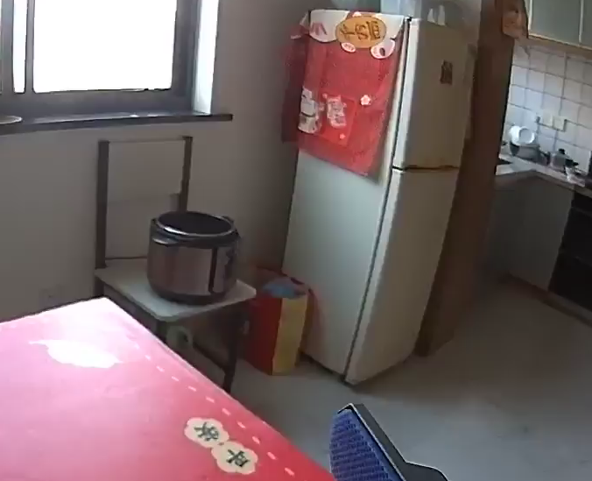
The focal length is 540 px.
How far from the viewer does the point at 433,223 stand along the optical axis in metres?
2.07

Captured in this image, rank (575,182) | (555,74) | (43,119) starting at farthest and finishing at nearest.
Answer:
(555,74) → (575,182) → (43,119)

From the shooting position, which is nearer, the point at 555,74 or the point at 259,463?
the point at 259,463

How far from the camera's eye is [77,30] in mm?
1540

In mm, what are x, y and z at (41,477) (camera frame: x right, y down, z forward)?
(-260, 257, 491)

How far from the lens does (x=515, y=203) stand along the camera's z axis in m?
3.37

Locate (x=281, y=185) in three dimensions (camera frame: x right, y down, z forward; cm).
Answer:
(-5.6, -22.8, 225.7)

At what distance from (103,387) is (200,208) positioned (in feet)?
4.40

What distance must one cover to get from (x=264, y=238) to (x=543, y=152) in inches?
95.02

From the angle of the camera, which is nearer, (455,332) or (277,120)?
(277,120)

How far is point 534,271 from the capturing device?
11.016 feet

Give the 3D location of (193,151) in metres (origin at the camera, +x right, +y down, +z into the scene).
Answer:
(-0.350, -0.315, 1.867)

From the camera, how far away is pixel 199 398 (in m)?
0.69

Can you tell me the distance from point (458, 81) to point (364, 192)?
21.98 inches

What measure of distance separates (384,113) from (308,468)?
1384 mm

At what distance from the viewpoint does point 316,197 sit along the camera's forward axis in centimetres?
204.5

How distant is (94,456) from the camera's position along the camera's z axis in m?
0.54

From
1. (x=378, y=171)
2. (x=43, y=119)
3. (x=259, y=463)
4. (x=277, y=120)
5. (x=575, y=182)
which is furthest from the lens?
(x=575, y=182)

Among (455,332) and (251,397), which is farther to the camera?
(455,332)

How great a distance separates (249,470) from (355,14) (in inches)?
63.62

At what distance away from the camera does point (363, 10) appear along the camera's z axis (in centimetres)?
181.8

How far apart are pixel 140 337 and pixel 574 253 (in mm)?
3121

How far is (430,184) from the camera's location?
1955 mm
